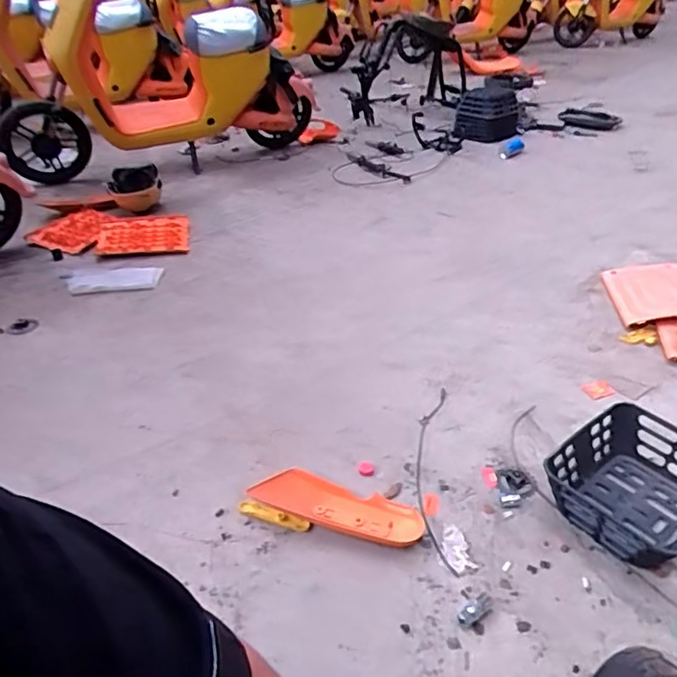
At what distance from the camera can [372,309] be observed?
1900mm

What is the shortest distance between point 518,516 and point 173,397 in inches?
34.59

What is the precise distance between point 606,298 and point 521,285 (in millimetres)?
284

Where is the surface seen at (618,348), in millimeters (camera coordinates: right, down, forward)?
(849, 31, 1738)

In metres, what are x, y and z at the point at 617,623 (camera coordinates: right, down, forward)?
(0.493, 0.504, 1.013)

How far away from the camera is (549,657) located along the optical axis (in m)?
0.96

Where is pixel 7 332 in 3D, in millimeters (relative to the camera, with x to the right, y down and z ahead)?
(-1004, -17, 1737)

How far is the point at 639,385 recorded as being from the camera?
159.0 cm

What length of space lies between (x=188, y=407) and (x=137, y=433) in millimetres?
135

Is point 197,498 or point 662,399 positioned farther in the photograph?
point 662,399

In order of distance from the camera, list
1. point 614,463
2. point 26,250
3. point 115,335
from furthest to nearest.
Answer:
point 26,250 → point 115,335 → point 614,463

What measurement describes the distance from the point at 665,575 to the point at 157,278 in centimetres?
170.6

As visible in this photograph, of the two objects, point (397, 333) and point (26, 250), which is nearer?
point (397, 333)

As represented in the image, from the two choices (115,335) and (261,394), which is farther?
(115,335)

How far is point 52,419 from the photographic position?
4.725 feet

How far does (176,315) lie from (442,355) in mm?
844

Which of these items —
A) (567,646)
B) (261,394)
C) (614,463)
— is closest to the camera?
(567,646)

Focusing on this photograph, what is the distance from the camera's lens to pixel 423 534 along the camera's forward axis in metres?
1.14

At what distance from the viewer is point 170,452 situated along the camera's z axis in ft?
4.37

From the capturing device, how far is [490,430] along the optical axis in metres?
1.43

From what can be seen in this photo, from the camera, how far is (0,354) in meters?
1.68

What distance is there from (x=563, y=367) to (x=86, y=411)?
130.5 centimetres

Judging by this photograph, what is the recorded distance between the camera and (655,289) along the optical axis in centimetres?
195.2
